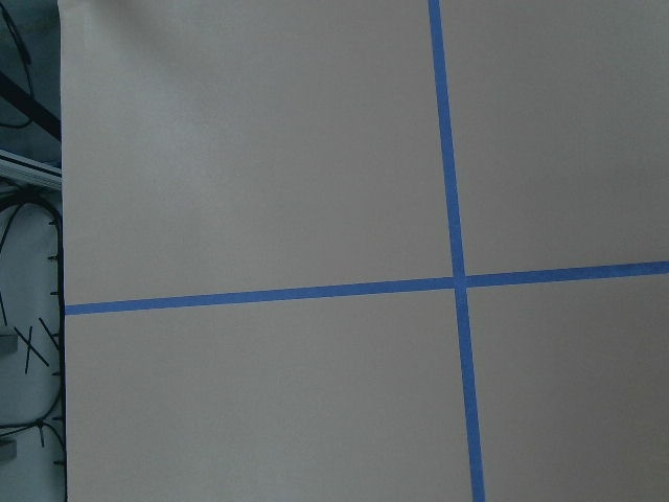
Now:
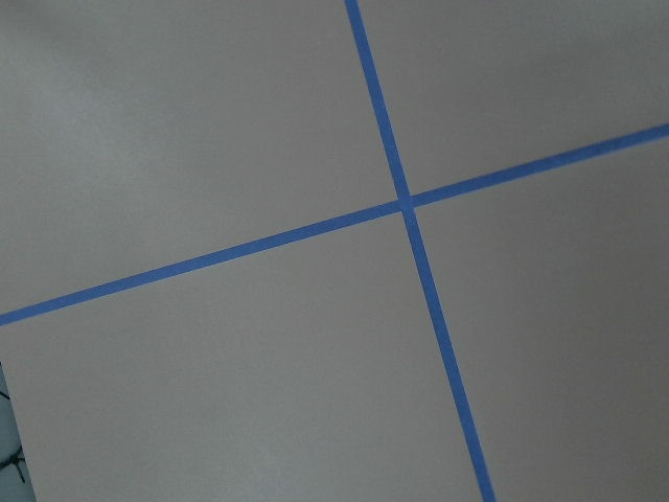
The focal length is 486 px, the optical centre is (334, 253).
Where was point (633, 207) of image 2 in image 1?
out of view
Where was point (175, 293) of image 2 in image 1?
[231, 319]
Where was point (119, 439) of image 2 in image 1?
[154, 441]
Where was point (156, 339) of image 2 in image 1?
[206, 357]
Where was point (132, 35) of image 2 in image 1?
[240, 81]
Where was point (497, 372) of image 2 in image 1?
[517, 461]
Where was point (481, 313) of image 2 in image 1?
[513, 400]
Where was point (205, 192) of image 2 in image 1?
[276, 234]
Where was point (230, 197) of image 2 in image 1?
[298, 242]
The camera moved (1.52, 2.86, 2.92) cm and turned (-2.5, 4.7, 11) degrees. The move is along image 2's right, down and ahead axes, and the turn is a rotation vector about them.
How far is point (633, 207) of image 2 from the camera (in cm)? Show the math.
Same point in image 1: out of view, so can't triangulate
Depth ≈ 36.4 cm
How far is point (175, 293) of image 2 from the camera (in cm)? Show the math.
Same point in image 1: (231, 319)
Lens distortion: small
With the camera's turn undone = (231, 319) rotated by (2.5, -4.7, -11) degrees = (202, 321)
Parallax in y = 321 - 293 = 28 px
Pixels from centre = 321 - 253 = 68 px
Depth = (focal length * move down - pixels from centre * move ahead) / parallax = (486 * 2.86 - 68 * 2.92) / 28 = (1389.96 - 198.56) / 28 = 1191.4 / 28 = 42.6 cm
